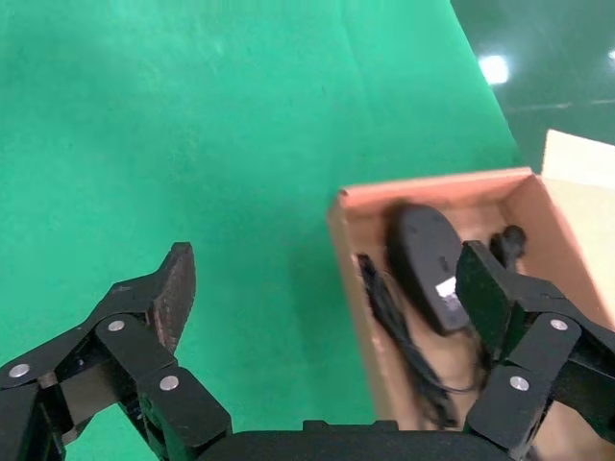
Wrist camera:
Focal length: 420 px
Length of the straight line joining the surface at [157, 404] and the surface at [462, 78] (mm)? They're about 470 millimeters apart.
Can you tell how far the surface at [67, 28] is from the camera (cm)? Close to 39.5 centimeters.
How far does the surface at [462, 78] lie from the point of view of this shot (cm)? About 45.5 centimeters.
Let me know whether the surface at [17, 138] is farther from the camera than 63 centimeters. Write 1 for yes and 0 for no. 0
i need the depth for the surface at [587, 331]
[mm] 101 millimeters or so.
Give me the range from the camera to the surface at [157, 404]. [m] Looks like 0.076 meters.
